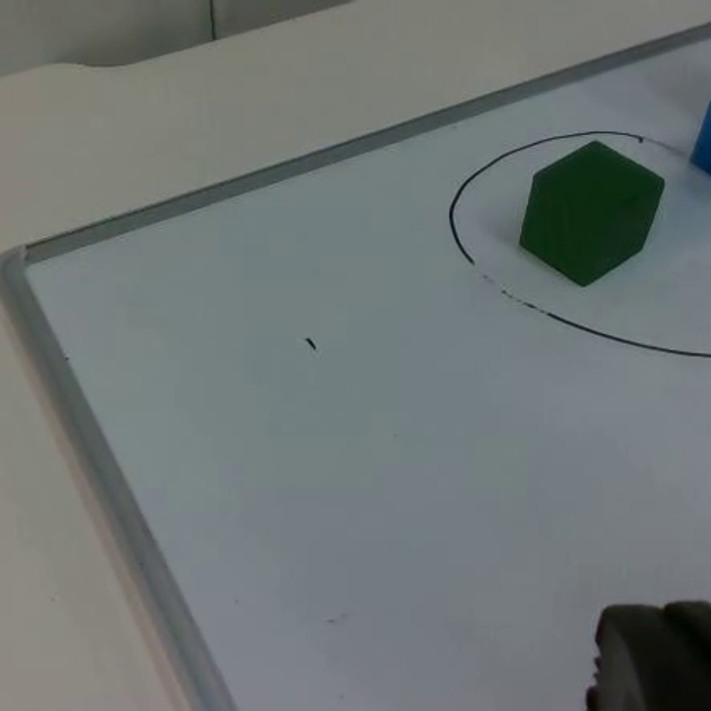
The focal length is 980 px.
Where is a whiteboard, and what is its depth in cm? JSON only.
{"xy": [389, 480], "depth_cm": 46.7}
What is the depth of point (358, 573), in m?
0.434
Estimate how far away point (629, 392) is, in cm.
49.8
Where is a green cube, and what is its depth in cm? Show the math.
Location: (593, 207)
Edges: (557, 268), (620, 155)
Apparent size = √((620 - 557)² + (268 - 155)²) = 129 px
Real size ≈ 6.8 cm
Distance = focal length × real size / apparent size = 980 × 6.8 / 129 = 51.7 cm
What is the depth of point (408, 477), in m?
0.468
